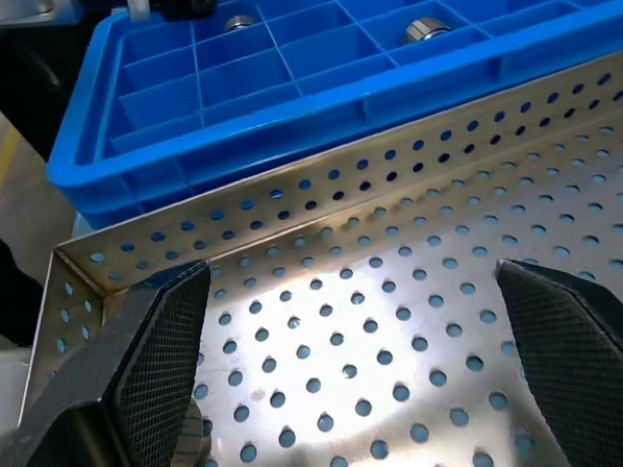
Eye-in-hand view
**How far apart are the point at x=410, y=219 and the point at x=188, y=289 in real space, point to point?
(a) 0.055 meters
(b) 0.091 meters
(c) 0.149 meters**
c

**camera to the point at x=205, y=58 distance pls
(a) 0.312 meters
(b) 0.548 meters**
a

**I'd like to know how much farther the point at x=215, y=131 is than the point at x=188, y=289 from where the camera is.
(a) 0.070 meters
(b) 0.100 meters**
b

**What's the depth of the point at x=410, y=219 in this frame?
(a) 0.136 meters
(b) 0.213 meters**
b

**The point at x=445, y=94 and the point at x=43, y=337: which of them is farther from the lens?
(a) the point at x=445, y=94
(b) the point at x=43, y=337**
a

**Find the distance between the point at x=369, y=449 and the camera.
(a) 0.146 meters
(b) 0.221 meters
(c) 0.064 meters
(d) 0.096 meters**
a

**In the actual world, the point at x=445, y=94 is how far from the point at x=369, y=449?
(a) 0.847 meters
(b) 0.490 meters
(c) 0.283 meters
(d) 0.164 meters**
d

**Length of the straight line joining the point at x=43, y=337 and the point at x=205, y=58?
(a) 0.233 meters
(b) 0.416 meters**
a

